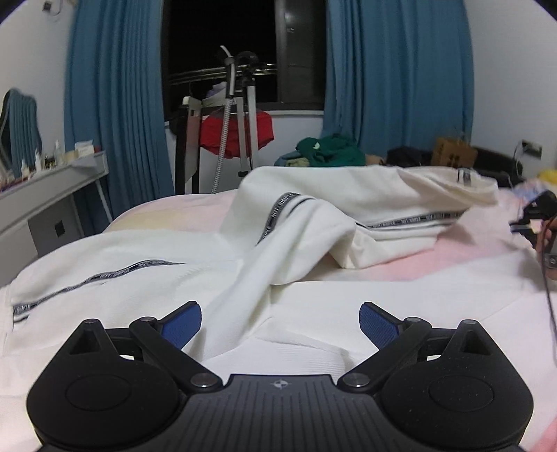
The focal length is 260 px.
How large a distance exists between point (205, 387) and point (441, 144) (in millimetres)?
2102

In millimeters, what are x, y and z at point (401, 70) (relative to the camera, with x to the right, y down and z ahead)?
(880, -1256, 1463)

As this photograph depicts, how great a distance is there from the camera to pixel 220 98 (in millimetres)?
1882

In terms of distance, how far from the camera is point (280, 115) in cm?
162.8

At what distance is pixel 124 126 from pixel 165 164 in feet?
1.428

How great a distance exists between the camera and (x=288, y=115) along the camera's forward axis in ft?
5.370

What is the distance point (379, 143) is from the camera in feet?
5.590

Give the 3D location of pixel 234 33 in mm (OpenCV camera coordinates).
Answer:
(-364, -1573, 1474)

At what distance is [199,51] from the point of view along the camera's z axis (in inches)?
60.28

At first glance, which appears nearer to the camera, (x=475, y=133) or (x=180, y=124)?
(x=180, y=124)

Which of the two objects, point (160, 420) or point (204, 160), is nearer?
point (160, 420)

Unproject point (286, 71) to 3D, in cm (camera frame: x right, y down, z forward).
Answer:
(3.0, -123.6, 160.0)

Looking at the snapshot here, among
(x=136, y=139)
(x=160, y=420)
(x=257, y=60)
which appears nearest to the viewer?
(x=160, y=420)

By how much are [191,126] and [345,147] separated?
3.018 ft

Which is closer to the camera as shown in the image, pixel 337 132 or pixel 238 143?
pixel 238 143

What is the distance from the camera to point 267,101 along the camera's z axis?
1733mm

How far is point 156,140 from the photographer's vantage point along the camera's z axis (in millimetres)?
1540

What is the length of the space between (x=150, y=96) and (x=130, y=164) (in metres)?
0.508

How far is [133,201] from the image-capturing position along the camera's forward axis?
168.5cm

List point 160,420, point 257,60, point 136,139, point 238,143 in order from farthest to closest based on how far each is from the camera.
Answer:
point 136,139
point 238,143
point 257,60
point 160,420

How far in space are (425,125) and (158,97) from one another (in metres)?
1.970

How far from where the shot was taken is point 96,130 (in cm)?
140.8

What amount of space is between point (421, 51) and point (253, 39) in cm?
129.5
